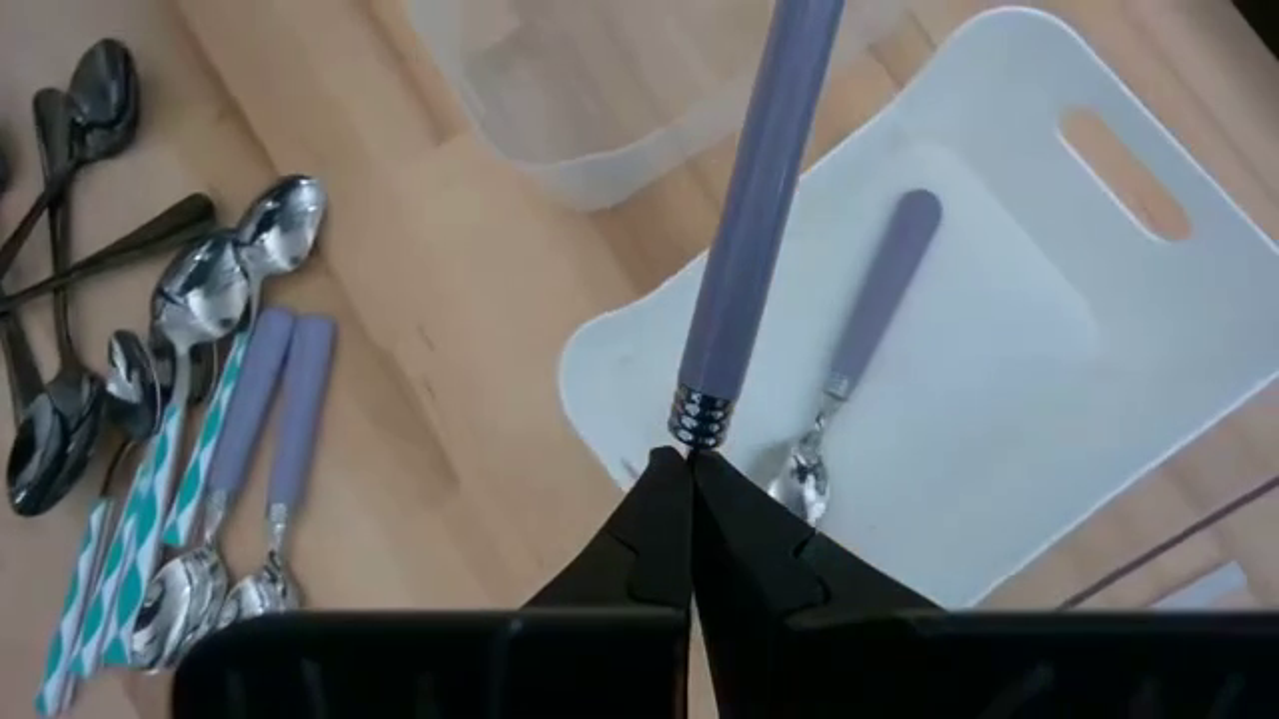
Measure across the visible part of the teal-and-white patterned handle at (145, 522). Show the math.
Real size ≈ 14.2 cm
Edge pixels: (116, 663), (181, 355)
Size in the image = √((181 − 116)² + (663 − 355)²) = 315 px
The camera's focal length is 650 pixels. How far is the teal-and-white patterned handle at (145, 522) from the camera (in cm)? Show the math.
Distance = focal length × real size / size in the image = 650 × 14.2 / 315 = 29.3 cm
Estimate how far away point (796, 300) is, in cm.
27.4
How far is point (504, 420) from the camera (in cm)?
28.7
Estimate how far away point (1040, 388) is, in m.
0.262
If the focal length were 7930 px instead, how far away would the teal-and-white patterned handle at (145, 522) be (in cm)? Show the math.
Distance = focal length × real size / size in the image = 7930 × 14.2 / 315 = 357.5 cm
